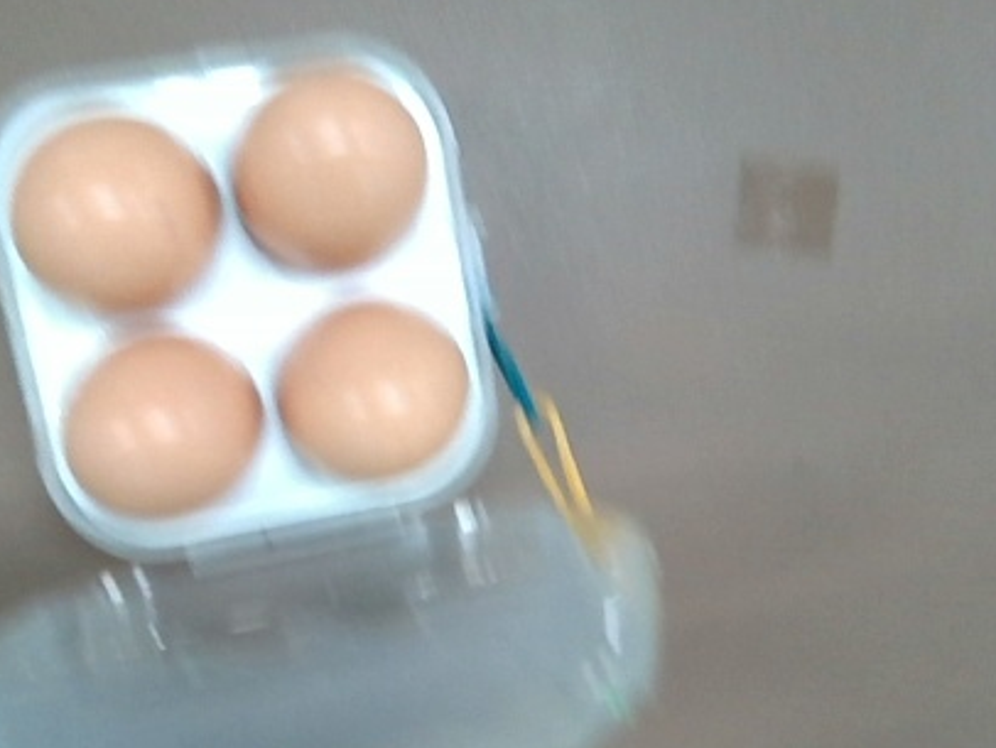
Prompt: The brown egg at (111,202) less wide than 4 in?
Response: Yes

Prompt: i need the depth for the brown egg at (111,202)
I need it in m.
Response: 0.183 m

